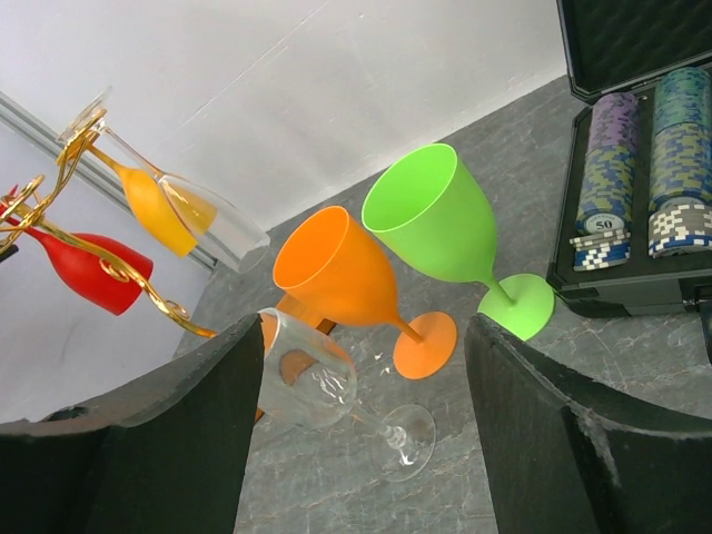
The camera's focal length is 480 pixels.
Need to know if the spot at 285,128 is further from the camera than the spot at 228,215. Answer in JSON.
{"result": true}
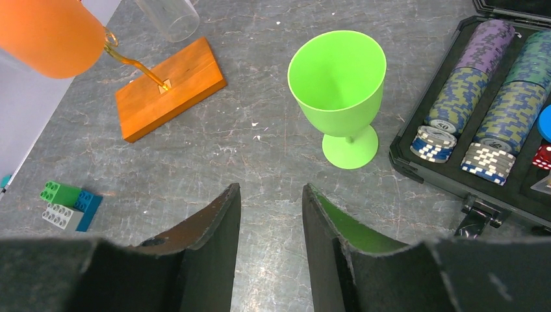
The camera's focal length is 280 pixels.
Need to know if the spot at 443,40 is further from the camera than the spot at 140,79. Answer in JSON.
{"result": false}
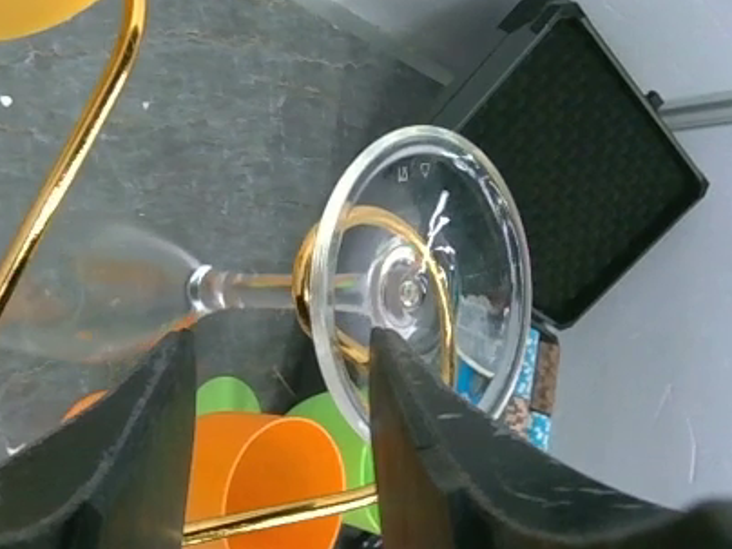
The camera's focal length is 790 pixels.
Need to know if the spot at 638,49 is further from the camera than the spot at 46,292. Answer in JSON.
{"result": true}
